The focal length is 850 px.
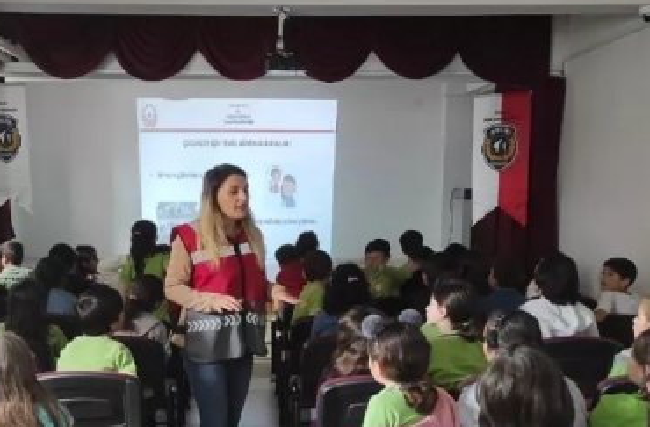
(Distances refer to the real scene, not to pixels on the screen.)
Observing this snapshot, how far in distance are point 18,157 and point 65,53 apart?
112cm

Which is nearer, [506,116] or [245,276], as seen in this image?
[245,276]

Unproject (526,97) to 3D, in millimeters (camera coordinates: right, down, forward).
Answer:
(1745, -1002, 7671)

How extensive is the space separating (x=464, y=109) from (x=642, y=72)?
3.04 metres

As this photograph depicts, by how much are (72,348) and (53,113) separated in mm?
6081

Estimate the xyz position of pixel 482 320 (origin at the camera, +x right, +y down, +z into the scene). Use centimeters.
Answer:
(73, 50, 399)

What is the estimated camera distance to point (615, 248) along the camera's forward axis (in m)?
6.72

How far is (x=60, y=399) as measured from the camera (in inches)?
113

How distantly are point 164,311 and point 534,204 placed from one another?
13.6 ft

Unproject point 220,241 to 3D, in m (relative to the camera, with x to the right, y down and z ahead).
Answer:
(-0.41, 0.11, 3.30)

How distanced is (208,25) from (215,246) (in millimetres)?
4586

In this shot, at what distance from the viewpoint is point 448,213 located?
928cm

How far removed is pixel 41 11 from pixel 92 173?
8.63 feet

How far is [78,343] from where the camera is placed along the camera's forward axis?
323 centimetres

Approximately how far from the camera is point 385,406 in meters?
2.48

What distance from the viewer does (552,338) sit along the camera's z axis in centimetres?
389

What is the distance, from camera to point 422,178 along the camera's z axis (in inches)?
366

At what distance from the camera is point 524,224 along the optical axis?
26.2 ft

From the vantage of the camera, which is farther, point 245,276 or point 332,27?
point 332,27

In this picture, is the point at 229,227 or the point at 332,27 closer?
the point at 229,227

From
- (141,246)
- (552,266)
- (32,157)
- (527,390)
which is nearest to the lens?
(527,390)

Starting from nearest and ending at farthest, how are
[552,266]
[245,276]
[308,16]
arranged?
[245,276]
[552,266]
[308,16]

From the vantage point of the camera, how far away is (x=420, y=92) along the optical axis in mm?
9278
